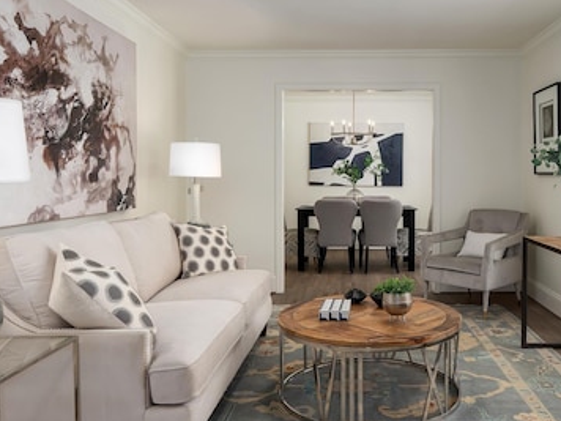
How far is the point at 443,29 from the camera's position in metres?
4.38

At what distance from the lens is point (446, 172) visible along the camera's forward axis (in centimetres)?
533

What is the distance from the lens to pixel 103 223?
3.37 meters

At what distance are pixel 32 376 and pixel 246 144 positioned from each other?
3550 mm

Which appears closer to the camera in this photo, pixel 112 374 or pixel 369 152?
pixel 112 374

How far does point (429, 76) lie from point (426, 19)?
3.92 feet

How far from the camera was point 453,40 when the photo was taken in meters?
4.75

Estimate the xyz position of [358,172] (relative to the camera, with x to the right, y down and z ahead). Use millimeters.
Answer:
(1140, -549, 7957)

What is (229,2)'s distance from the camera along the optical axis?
3.86m

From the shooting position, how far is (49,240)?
2.68m

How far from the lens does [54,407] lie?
2.21 metres

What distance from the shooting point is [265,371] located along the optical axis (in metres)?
3.40

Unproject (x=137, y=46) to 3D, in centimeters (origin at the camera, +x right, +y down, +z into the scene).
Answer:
(-105, -124, 431)

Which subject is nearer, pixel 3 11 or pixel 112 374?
pixel 112 374

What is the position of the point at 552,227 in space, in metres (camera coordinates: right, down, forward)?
(2.29, 0.15, 4.47)

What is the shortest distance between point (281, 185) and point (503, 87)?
2377 mm

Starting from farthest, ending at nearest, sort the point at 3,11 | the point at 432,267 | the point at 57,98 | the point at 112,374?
the point at 432,267
the point at 57,98
the point at 3,11
the point at 112,374

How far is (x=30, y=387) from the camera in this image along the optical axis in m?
2.23

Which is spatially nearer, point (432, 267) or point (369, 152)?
point (432, 267)

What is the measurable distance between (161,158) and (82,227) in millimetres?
1838

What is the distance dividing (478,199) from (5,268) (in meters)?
4.22

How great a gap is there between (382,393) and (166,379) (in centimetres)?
128

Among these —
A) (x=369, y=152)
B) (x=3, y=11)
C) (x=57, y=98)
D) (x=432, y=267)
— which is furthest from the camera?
(x=369, y=152)
